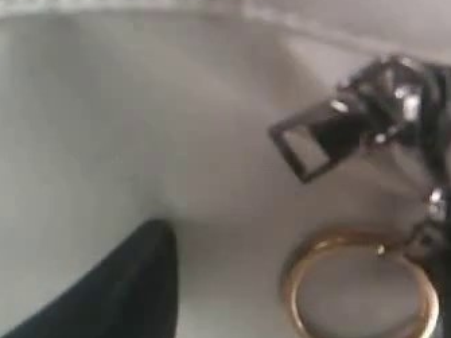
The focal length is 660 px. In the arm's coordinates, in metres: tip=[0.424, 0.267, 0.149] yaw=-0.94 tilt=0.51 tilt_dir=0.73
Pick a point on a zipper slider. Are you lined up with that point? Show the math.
Zipper slider: pixel (370, 124)
Where the gripper would land: (311, 280)
Offset right in the image ~ 0.010 m
Offset up in the image ~ 0.025 m
Image right, in the arm's axes = (cos(yaw), sin(yaw)) = (cos(-0.94), sin(-0.94)) = (0.590, -0.808)
Image up, in the arm's axes = (-sin(yaw), cos(yaw)) = (0.808, 0.590)
Move = offset right * image right + offset up * image up = 0.010 * (0.590, -0.808) + 0.025 * (0.808, 0.590) = (0.026, 0.007) m
New position = tip + move = (0.424, 0.267) + (0.026, 0.007) = (0.450, 0.274) m
Length of the move = sqrt(0.026**2 + 0.007**2) = 0.027 m
Lined up (within 0.02 m)? 0.027 >= 0.02, so no
